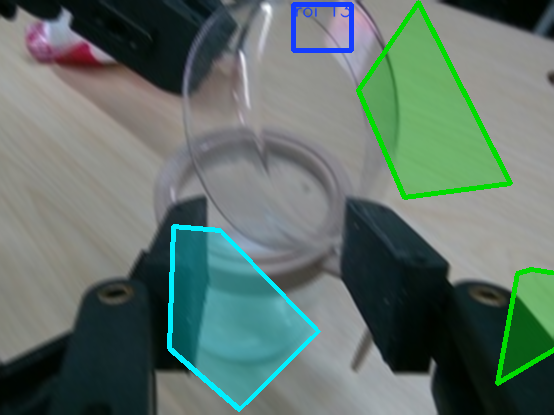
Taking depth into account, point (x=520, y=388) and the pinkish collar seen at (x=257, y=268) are 0.101 metres apart.
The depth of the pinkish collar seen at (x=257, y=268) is 0.146 metres.
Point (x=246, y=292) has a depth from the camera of 0.150 metres.
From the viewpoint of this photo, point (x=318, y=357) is 0.211 metres away.
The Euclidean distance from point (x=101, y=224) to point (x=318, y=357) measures 0.156 metres.
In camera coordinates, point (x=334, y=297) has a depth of 0.235 metres.
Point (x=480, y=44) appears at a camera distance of 0.460 metres.
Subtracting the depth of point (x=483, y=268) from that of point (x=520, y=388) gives -0.208 metres.
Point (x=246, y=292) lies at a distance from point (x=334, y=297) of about 0.098 metres.
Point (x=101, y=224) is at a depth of 0.248 metres.
